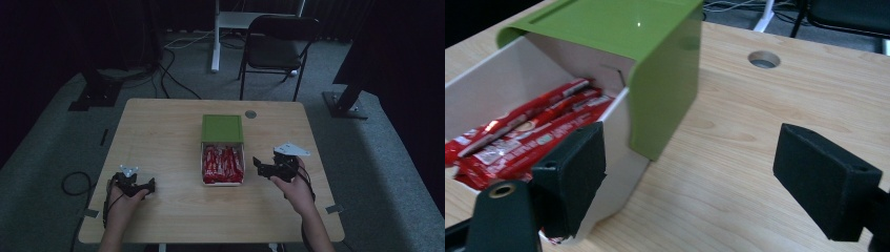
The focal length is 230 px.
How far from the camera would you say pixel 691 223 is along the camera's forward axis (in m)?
0.207

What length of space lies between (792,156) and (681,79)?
0.165 meters

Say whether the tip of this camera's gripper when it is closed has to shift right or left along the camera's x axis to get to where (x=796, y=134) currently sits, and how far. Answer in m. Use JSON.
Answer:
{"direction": "right", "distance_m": 0.040}

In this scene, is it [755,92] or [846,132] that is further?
[755,92]

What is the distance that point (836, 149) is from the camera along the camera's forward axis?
7.4 cm

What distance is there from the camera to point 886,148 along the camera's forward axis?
24.7cm

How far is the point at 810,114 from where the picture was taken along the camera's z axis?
0.934 feet

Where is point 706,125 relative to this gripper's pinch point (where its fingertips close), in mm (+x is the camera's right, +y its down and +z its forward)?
(40, -7, 169)

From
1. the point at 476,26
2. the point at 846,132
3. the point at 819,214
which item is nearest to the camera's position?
the point at 819,214

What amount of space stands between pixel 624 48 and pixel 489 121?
0.143 m

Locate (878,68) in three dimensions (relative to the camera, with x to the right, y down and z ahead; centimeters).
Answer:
(31.3, -8.4, 33.5)

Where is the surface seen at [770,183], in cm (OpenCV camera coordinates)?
(10.4, 5.8, 22.8)

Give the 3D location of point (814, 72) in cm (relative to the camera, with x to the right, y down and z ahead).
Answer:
(22.0, -7.8, 33.7)

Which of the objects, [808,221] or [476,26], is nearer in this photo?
[808,221]

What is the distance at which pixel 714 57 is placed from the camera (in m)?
0.376

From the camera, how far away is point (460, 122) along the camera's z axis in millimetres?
184

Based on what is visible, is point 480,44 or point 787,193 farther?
point 480,44

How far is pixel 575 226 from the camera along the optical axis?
0.232 feet

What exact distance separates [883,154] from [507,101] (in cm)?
38.6

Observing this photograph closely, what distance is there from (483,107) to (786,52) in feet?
1.357

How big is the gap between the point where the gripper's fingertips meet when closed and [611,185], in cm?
9.8

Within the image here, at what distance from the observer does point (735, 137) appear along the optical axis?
26.7 centimetres

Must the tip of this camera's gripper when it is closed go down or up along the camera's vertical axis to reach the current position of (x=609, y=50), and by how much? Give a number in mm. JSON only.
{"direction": "up", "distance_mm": 60}

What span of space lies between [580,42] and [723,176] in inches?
7.13

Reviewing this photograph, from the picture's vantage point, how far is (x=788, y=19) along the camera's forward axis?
1.711m

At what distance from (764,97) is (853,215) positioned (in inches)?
10.34

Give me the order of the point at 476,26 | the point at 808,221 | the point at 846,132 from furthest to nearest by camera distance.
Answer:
1. the point at 476,26
2. the point at 846,132
3. the point at 808,221
